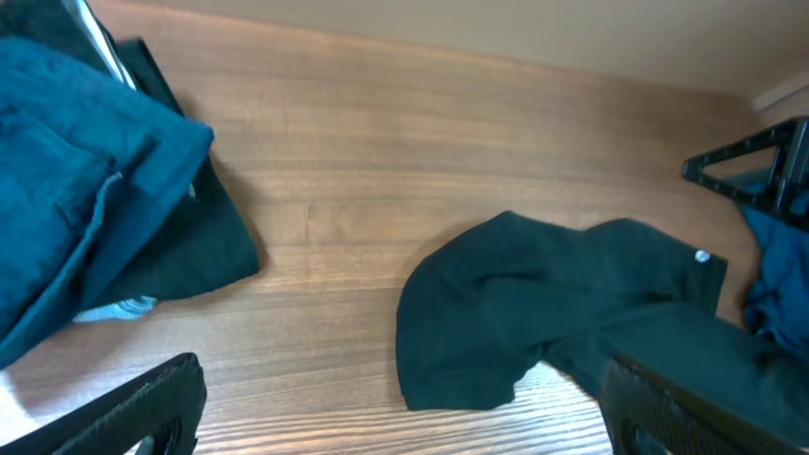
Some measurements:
In this wrist-cam shot, is the dark fabric seen at (535,291) on the left or the right side of the fingers? Tell me briefly.
Looks like right.
From where this photo was taken, how far away is the dark fabric seen at (535,291)? Answer in a sentence.
That's 49cm.
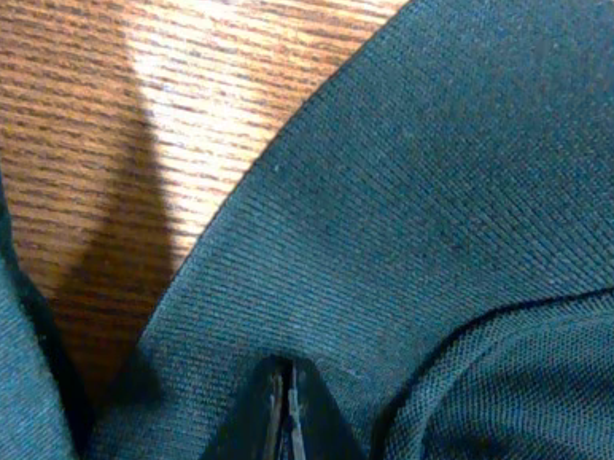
In this wrist-cam shot, is the garment seen at (498,237) on the left or the right side of the fingers? Tell me briefly.
Looks like right.
From where this photo was taken, how far away is the garment seen at (498,237)? Answer in a sentence.
That's 9cm.
